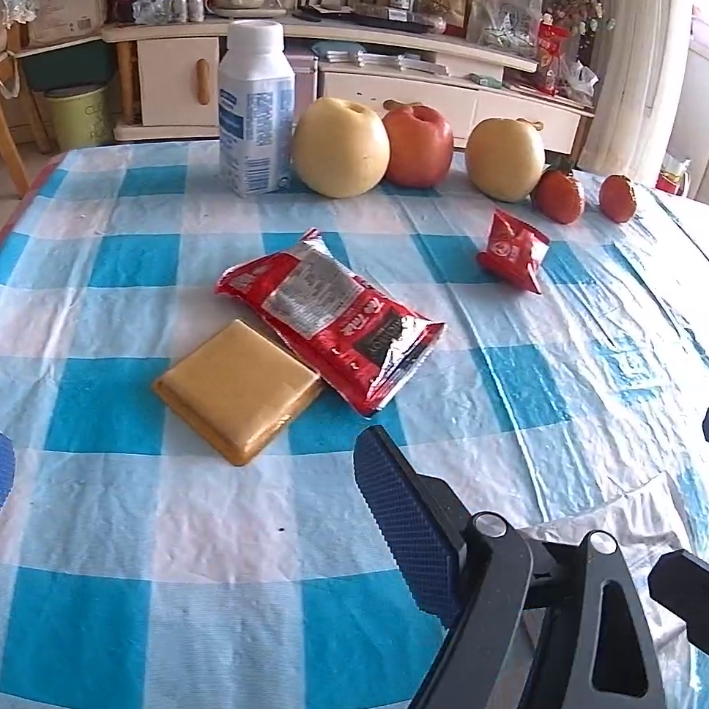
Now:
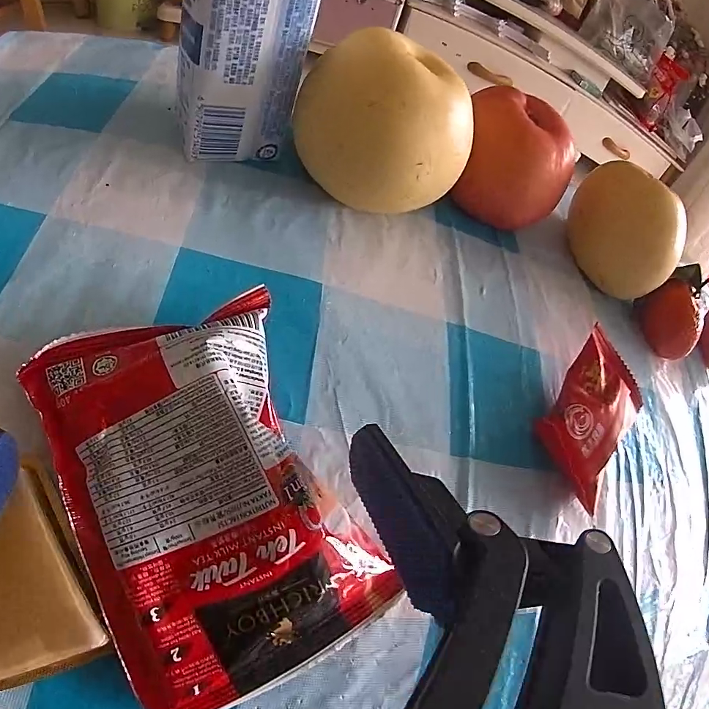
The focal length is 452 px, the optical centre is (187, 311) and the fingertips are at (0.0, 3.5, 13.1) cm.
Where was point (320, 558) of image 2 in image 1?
[394, 309]
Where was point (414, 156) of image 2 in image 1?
[362, 156]
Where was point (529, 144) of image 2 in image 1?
[421, 133]
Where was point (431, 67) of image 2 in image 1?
[355, 109]
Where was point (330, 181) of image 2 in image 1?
[323, 184]
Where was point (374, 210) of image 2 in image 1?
[350, 195]
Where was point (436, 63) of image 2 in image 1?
[357, 106]
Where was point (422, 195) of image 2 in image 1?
[372, 177]
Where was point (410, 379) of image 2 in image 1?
[401, 259]
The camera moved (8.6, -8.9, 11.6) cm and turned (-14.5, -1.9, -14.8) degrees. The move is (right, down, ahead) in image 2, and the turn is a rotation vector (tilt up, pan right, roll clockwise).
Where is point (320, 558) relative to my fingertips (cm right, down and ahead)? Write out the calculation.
Same point in image 1: (394, 309)
Lens distortion: too large to triangulate
Estimated depth ≈ 9.8 cm
Right of the camera ≈ 3.4 cm
Down from the camera ≈ 6.3 cm
From the fingertips = (right, down, depth) − fingertips = (3.4, 6.3, 9.8) − (0.0, 3.5, 13.1) = (3.4, 2.8, -3.3) cm
Between the fingers? no
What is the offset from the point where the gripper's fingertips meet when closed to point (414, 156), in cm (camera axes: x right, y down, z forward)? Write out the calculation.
Same point in image 1: (362, 156)
Lens distortion: large, but it has little effect on this depth
Without the rotation = (362, 156) rotated by (14.5, 1.9, 14.8) degrees = (456, 73)
Parallax in y = 73 − 156 = -83 px
Pixels from centre = 73 − 311 = -238 px
Depth = (focal length × move down − pixels from centre × move ahead) ÷ parallax = (452 × (-8.9) − (-238) × 11.6) ÷ (-83) = (-4022.8 − (-2760.8)) ÷ (-83) = -1262 ÷ (-83) = 15.2 cm
Right of the camera ≈ 8.8 cm
Down from the camera ≈ -6.0 cm
From the fingertips = (right, down, depth) − fingertips = (8.8, -6.0, 15.2) − (0.0, 3.5, 13.1) = (8.8, -9.5, 2.1) cm
Between the fingers? no
